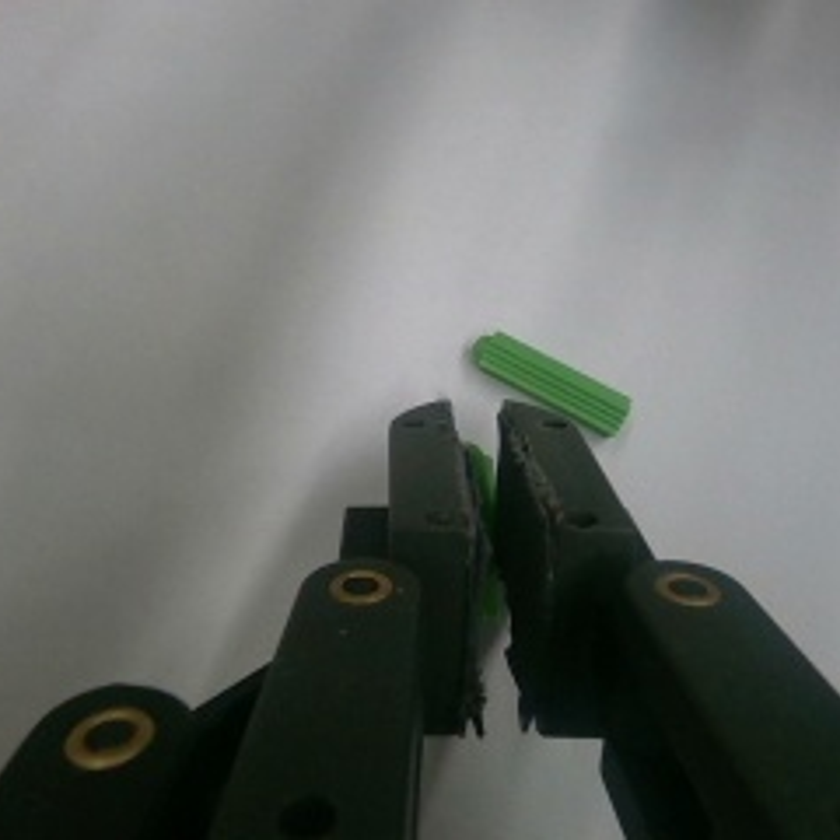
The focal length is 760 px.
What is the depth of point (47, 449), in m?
0.11
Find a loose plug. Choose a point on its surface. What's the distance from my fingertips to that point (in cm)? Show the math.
Where the fingertips would meet: pixel (474, 470), depth ≈ 11.4 cm
Loose plug: pixel (554, 379), depth ≈ 12.0 cm
Forward = object depth - fingertip depth = 12.0 - 11.4 = 0.6 cm
Right of the fingertips ≈ 1.3 cm
Down from the fingertips ≈ -1.4 cm
Straight-line distance = √(forward² + right² + down²) = √(0.6² + 1.3² + (-1.4)²) = 2.0 cm
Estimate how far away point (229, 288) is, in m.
0.12
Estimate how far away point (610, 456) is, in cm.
12.2
